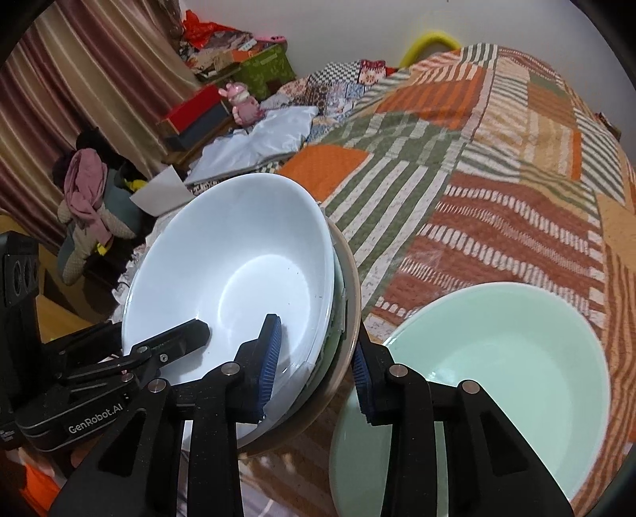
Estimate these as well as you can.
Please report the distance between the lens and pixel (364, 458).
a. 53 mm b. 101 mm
b. 101 mm
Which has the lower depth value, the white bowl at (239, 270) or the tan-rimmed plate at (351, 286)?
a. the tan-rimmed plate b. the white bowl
a. the tan-rimmed plate
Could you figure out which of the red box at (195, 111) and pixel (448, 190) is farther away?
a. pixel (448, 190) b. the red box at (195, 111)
b. the red box at (195, 111)
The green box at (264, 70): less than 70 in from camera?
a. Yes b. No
a. Yes
